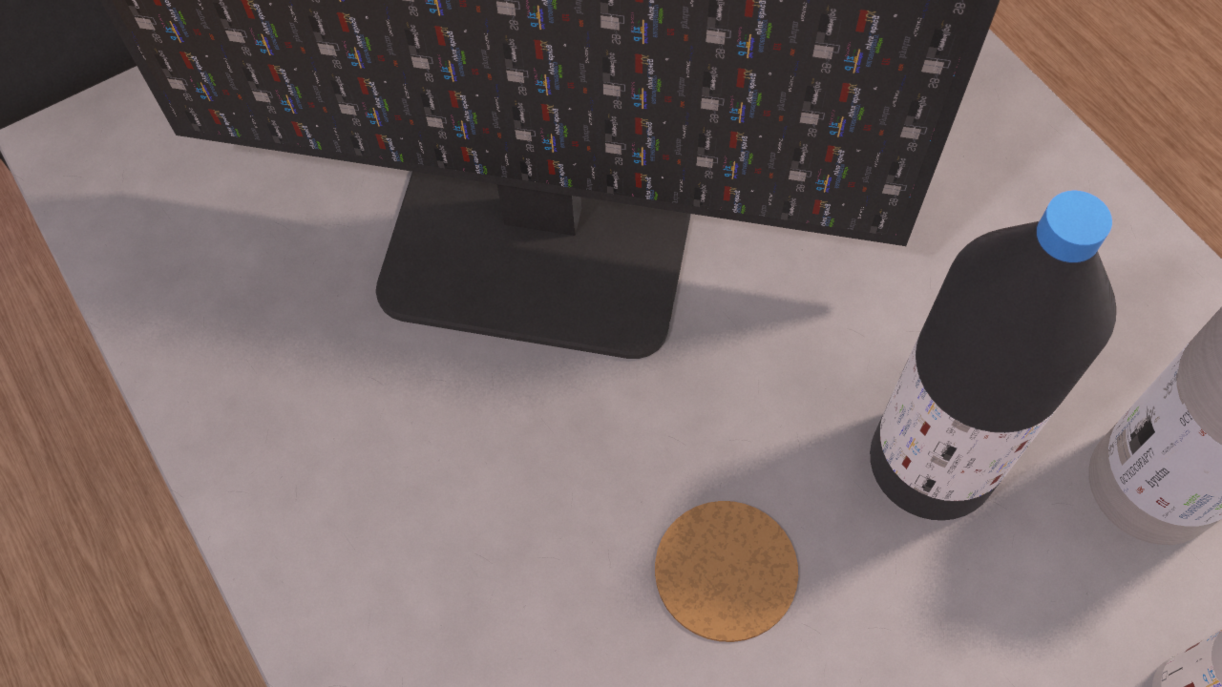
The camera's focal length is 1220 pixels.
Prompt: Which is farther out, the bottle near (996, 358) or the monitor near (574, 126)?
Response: Depth comparison of the bottle near (996, 358) and the monitor near (574, 126): the farther is the monitor.

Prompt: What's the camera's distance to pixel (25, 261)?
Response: The estimated depth of pixel (25, 261) from the camera is 2024 mm.

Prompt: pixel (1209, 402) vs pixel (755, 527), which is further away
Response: Of pixel (1209, 402) and pixel (755, 527), the more distant from the viewpoint is pixel (755, 527).

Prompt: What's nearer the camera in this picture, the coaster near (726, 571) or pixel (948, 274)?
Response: Between pixel (948, 274) and the coaster near (726, 571), the nearer to the camera turns out to be pixel (948, 274).

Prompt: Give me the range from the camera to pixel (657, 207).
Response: Pixel (657, 207) lies at roughly 848 mm from the camera.

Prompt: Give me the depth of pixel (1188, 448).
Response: From the lens, pixel (1188, 448) is about 708 mm away.

